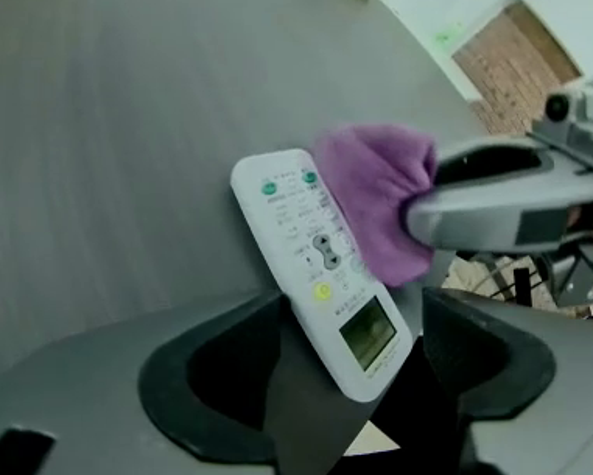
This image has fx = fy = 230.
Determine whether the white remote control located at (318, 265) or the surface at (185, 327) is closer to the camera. The surface at (185, 327)
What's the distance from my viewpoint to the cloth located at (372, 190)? Around 9.9 centimetres
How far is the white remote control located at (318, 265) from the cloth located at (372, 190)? Around 4.3 centimetres
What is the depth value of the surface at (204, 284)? Around 10.4 centimetres
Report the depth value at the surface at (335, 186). Around 11.6 centimetres
